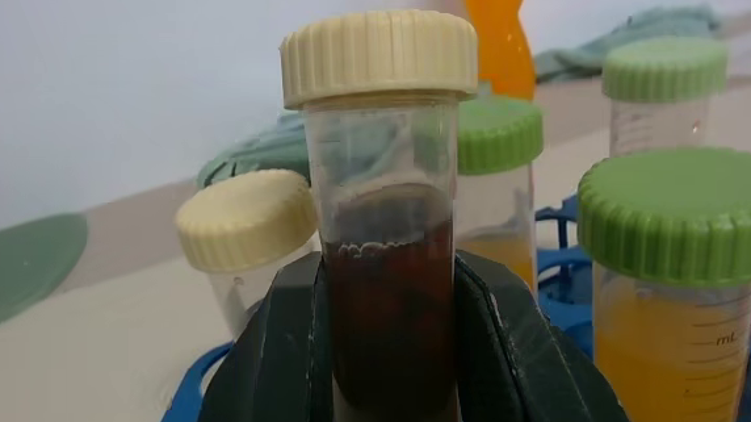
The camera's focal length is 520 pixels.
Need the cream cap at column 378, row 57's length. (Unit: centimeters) About 3.0 centimeters, I think.
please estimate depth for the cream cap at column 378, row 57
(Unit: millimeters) That's 71 millimeters.
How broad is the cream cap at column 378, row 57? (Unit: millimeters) 11 millimeters wide.
